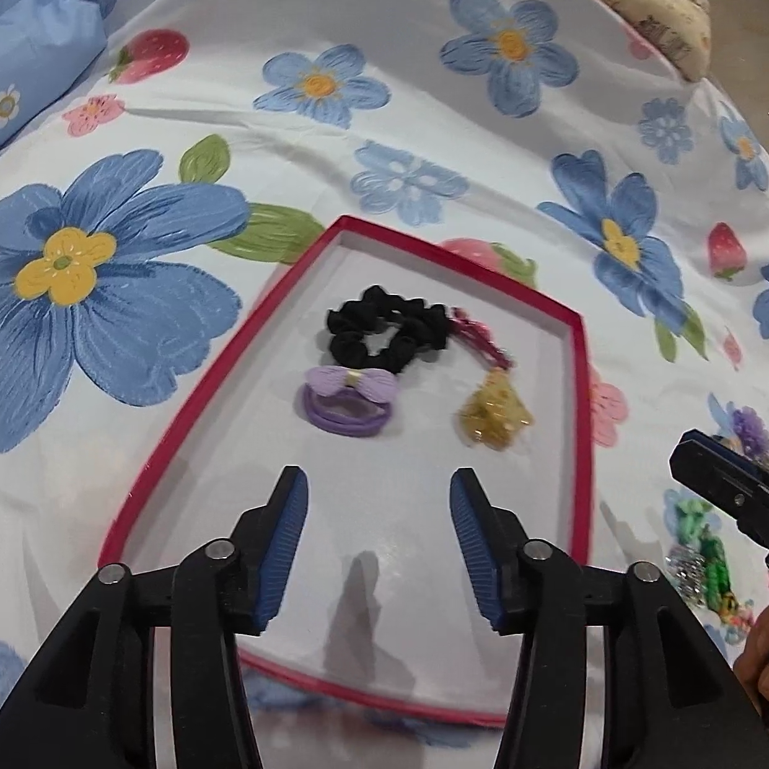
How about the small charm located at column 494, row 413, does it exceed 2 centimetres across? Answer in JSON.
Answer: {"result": true}
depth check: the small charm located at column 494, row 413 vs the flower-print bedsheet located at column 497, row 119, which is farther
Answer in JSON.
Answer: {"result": "flower-print bedsheet"}
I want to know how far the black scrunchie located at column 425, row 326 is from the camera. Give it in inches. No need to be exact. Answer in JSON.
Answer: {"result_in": 9}
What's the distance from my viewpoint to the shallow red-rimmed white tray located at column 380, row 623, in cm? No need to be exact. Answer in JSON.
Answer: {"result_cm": 15}
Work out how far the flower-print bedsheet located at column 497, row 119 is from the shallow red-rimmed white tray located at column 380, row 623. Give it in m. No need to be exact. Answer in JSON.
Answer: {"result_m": 0.49}
